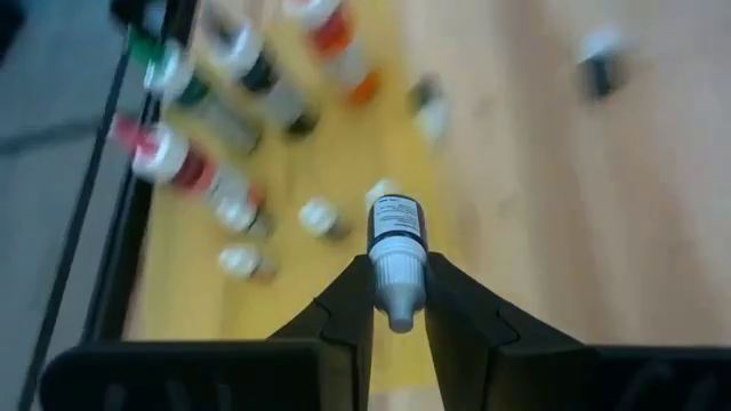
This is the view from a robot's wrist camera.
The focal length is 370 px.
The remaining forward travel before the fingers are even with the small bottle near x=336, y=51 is 17.2 cm.
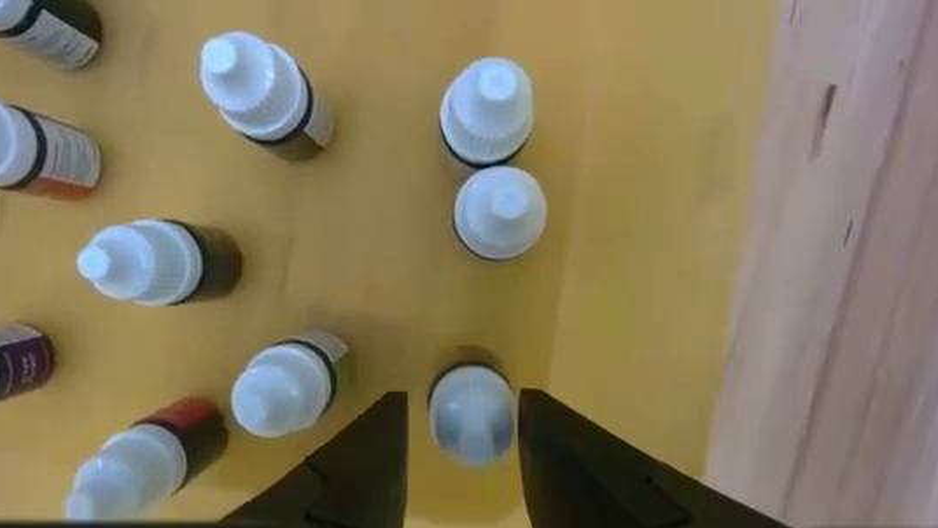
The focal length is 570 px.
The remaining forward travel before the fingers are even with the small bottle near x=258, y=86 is 1.8 cm.
